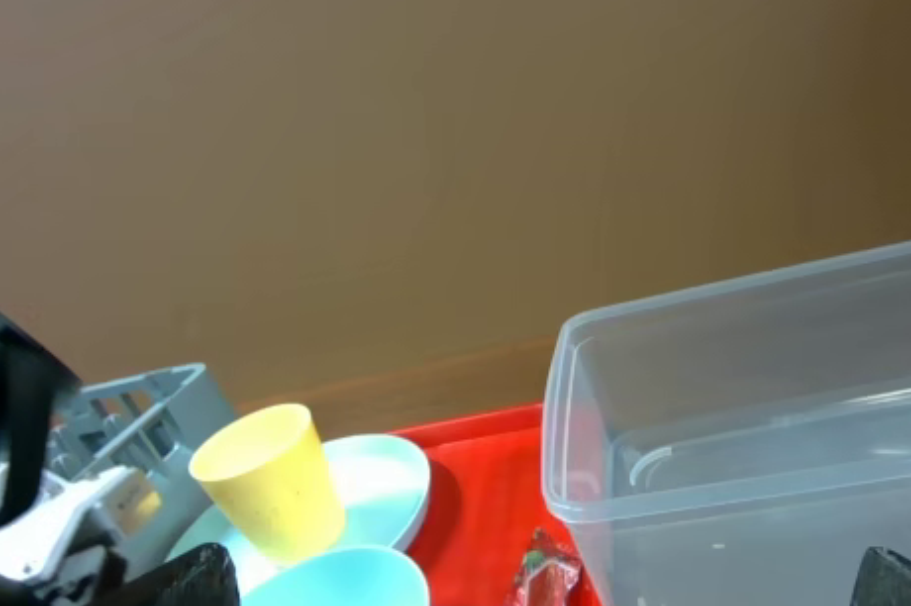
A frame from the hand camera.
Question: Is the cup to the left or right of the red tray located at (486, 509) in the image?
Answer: left

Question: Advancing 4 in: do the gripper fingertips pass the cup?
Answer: no

